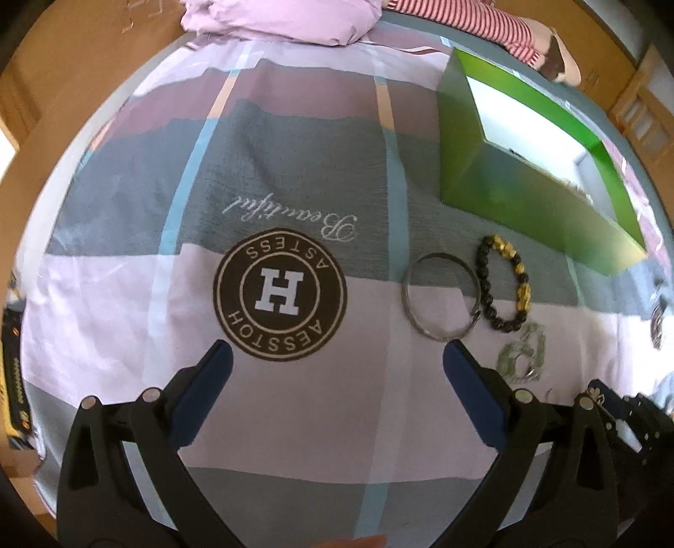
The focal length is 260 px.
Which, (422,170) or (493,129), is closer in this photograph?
(422,170)

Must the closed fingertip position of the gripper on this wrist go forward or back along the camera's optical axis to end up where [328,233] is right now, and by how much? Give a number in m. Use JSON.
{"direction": "forward", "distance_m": 0.041}

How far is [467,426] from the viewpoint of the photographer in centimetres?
13.1

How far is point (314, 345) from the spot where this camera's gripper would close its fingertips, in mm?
22

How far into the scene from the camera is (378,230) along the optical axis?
0.176 meters

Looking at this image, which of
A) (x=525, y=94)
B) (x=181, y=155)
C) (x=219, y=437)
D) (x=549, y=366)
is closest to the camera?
(x=219, y=437)

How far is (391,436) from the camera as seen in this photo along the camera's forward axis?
0.128 metres

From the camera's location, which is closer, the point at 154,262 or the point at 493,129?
the point at 154,262

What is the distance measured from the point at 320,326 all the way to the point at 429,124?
229mm

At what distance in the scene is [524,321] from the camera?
157 mm

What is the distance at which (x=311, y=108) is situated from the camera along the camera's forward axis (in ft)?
0.726

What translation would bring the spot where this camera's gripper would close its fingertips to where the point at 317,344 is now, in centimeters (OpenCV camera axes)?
(-1.1, 0.9, 1.5)

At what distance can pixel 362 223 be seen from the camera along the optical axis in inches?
6.95

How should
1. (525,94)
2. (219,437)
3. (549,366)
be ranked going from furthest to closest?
1. (525,94)
2. (549,366)
3. (219,437)

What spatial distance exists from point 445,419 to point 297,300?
12.1 cm

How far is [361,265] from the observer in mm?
165

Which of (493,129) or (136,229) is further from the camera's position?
(493,129)

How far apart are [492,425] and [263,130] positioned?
0.249m

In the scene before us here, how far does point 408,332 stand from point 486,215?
120 millimetres

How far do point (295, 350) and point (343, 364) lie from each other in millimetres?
29

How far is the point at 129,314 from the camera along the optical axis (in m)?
0.136

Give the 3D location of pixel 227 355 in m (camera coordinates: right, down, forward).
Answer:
(-0.047, 0.037, 0.099)

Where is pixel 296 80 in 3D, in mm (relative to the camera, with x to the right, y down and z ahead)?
(-48, -218, 243)

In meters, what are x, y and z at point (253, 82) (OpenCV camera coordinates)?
(-0.095, -0.210, 0.228)

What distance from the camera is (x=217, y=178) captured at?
0.166 metres

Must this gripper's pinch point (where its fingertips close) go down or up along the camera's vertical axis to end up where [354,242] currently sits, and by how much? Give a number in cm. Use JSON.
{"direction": "up", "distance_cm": 5.2}

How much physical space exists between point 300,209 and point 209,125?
14.4 centimetres
